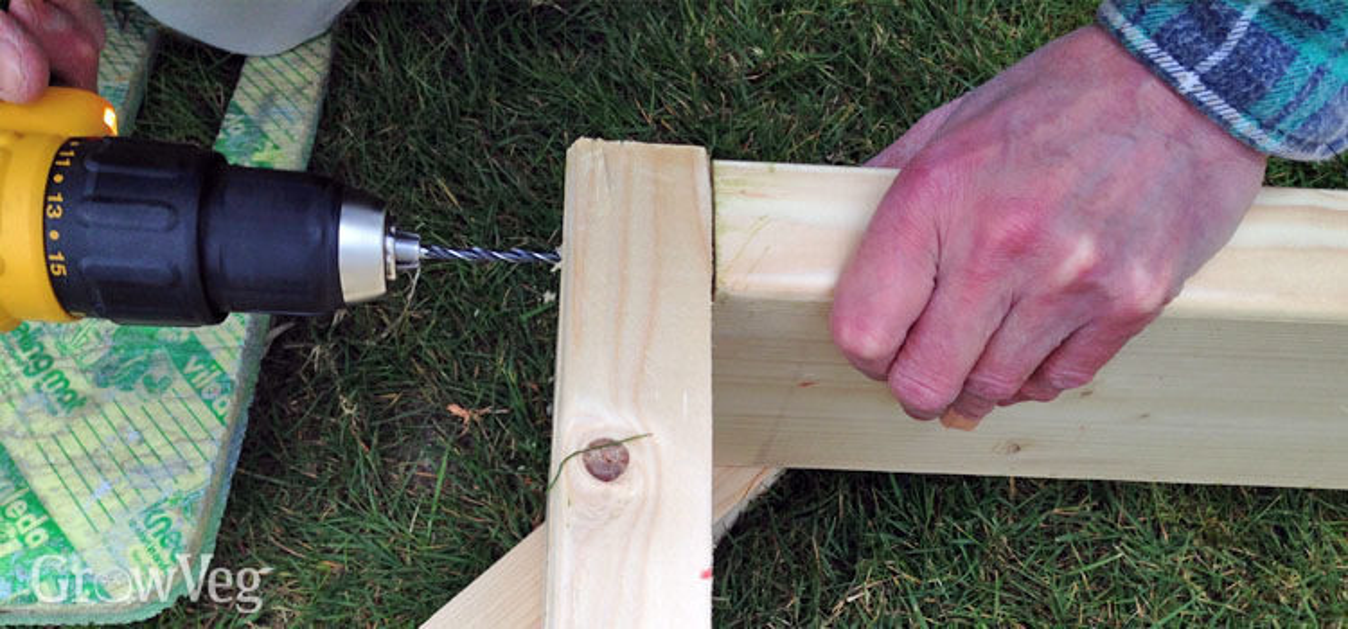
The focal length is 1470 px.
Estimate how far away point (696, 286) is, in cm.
40.3
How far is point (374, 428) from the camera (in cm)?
66.2
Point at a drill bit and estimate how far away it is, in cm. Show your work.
Location: (487, 256)
Endpoints: (421, 252), (559, 257)
Apparent size = √((559 - 421)² + (257 - 252)²) = 138 px
True size ≈ 4.4 cm
Distance from the camera = focal length × true size / apparent size = 1470 × 4.4 / 138 = 46.9 cm
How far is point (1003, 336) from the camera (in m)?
0.415
